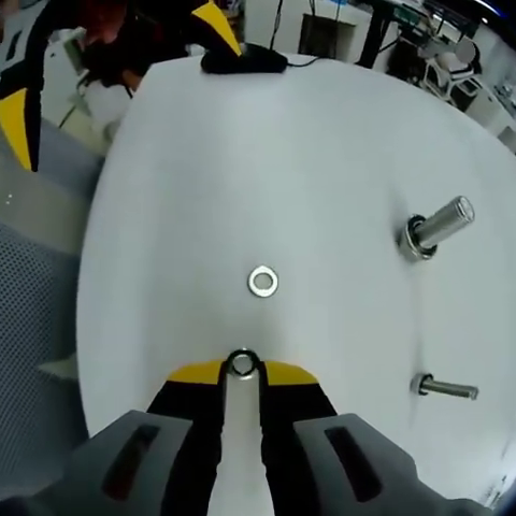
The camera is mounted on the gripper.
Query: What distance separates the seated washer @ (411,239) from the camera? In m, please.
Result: Around 0.129 m.
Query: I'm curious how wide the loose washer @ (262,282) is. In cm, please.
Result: Close to 1.9 cm.
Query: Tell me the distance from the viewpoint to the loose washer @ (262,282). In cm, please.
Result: 14.1 cm from the camera.
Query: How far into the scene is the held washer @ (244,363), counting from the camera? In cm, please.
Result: Roughly 12.7 cm.
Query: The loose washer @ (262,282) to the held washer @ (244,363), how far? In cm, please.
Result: ~5.2 cm
